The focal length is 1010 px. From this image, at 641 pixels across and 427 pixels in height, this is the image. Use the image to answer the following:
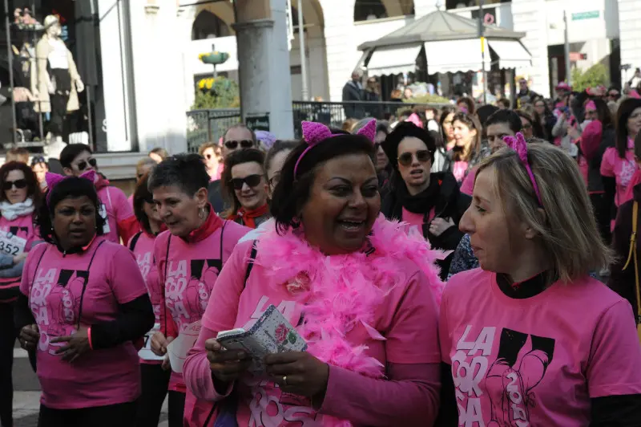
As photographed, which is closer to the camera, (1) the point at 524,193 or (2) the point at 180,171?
(1) the point at 524,193

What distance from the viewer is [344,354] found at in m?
2.98

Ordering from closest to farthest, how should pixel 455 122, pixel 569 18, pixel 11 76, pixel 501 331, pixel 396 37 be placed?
1. pixel 501 331
2. pixel 455 122
3. pixel 11 76
4. pixel 396 37
5. pixel 569 18

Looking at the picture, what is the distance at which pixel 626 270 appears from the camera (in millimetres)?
5238

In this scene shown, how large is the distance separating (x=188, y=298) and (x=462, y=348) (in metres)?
2.42

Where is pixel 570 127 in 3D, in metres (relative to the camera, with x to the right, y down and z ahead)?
(4.34, -1.50, 17.50)

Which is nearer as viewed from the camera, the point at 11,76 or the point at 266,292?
the point at 266,292

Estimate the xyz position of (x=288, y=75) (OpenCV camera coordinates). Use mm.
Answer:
(-428, -1868, 13586)

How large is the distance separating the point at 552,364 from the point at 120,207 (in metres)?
6.09

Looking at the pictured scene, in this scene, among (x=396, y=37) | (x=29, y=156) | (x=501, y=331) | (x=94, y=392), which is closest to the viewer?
(x=501, y=331)

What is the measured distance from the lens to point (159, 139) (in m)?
14.8

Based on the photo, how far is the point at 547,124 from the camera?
2012cm

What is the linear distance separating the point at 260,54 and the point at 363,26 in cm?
3459

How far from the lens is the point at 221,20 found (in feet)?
160

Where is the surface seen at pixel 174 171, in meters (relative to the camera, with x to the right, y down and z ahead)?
(-0.75, -0.22, 5.17)

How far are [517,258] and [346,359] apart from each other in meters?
0.58

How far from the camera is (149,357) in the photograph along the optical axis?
5.64m

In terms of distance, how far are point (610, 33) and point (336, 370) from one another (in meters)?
44.4

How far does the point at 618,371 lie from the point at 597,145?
10.5 meters

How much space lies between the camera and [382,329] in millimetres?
3033

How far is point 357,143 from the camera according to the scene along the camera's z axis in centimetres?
316

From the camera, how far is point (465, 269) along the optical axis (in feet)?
14.8

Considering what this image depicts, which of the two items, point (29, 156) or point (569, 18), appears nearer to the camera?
point (29, 156)
